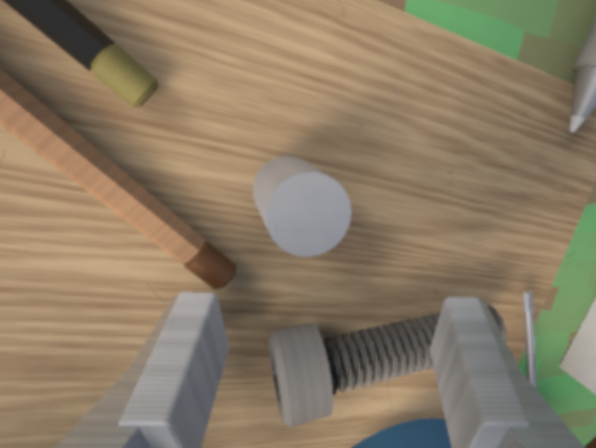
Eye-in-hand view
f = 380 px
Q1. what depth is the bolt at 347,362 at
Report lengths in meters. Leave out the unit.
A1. 0.12

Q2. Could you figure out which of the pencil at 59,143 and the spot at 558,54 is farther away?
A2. spot at 558,54

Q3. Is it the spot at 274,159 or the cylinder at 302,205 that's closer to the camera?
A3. cylinder at 302,205

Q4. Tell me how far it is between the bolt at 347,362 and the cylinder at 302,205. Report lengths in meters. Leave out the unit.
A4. 0.06

